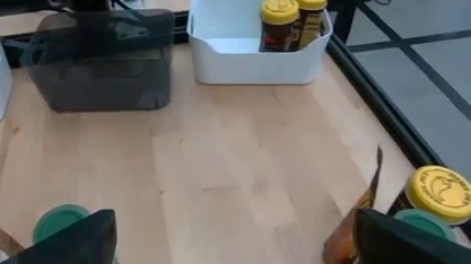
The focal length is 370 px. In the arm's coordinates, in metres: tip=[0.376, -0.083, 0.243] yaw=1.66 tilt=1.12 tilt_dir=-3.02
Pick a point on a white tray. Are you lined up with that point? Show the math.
White tray: at (216, 56)
Spot straight below the gripper: below the image
Gap right in the image ~ -0.002 m
Gap up in the image ~ 0.395 m
Image right, in the arm's axes = (cos(yaw), sin(yaw)) = (cos(1.66), sin(1.66)) = (-0.089, 0.996)
Image up, in the arm's axes = (-sin(yaw), cos(yaw)) = (-0.996, -0.089)
Move = gap right * image right + gap up * image up = -0.002 * (-0.089, 0.996) + 0.395 * (-0.996, -0.089) = (-0.393, -0.037) m
Target = tip + move = (0.376, -0.083) + (-0.393, -0.037) = (-0.017, -0.120) m
Distance to move = sqrt((-0.393)**2 + (-0.037)**2) = 0.395 m
Lined up (within 0.02 m)? 0.395 >= 0.02, so no
